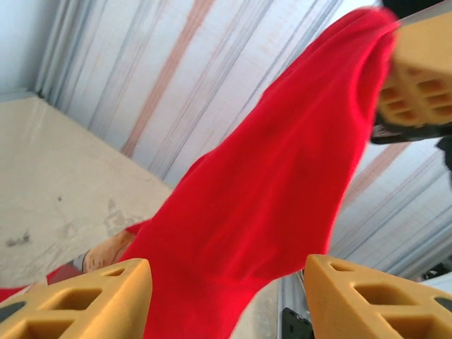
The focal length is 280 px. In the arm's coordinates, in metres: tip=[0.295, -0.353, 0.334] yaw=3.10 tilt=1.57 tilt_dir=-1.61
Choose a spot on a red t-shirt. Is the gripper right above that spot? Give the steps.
Red t-shirt: pixel (283, 176)
Spot straight below the gripper: below the image
Offset right in the image ≈ 0.013 m
Offset up in the image ≈ 0.037 m
Image right, in the arm's axes = (cos(yaw), sin(yaw)) = (cos(3.10), sin(3.10)) = (-0.999, 0.042)
Image up, in the arm's axes = (-sin(yaw), cos(yaw)) = (-0.042, -0.999)
Move = offset right × image right + offset up × image up = 0.013 × (-0.999, 0.042) + 0.037 × (-0.042, -0.999) = (-0.015, -0.036) m
New position = tip + move = (0.295, -0.353) + (-0.015, -0.036) = (0.280, -0.389) m
Distance to move = √((-0.015)² + (-0.036)²) = 0.039 m
Lined up (within 0.02 m)? 0.039 ≥ 0.02, so no
